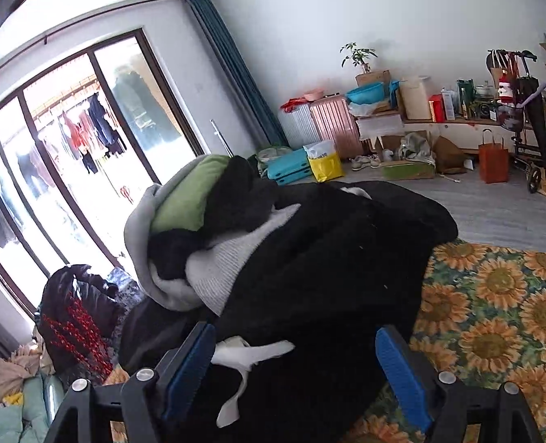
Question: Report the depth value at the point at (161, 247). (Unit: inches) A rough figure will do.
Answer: Roughly 12in from the viewpoint.

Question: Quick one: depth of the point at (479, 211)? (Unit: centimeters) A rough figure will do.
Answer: Roughly 107cm.

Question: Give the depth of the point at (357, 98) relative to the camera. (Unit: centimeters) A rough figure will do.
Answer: About 174cm.

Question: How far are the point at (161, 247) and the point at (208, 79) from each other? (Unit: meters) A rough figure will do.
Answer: Around 2.62m.

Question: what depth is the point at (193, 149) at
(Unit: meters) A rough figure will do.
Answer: Around 2.42m.

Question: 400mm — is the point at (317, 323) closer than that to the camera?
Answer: Yes

